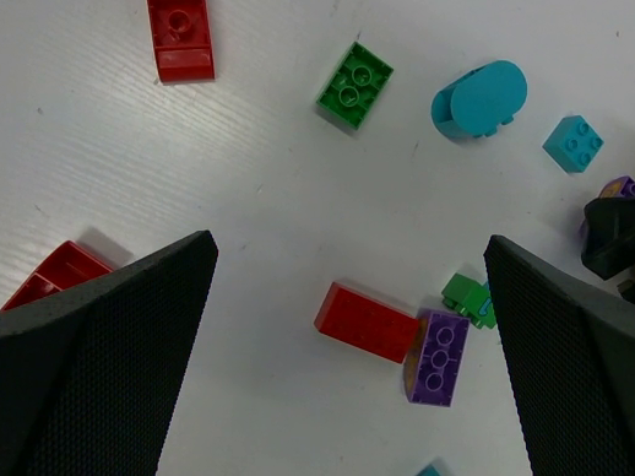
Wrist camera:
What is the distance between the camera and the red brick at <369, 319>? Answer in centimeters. The distance between the lens and the red brick at <369, 319> is 31.3 cm.
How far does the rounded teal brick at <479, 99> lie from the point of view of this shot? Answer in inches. In camera coordinates, the rounded teal brick at <479, 99> has a depth of 12.5 in.
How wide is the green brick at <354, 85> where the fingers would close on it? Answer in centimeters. To grasp the green brick at <354, 85>, the gripper must open about 3.2 cm.
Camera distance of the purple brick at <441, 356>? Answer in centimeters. The purple brick at <441, 356> is at a depth of 33.0 cm.
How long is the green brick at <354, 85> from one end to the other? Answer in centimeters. At its longest, the green brick at <354, 85> measures roughly 4.9 cm.
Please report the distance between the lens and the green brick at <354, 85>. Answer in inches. Along the camera's viewing axis, the green brick at <354, 85> is 12.1 in out.
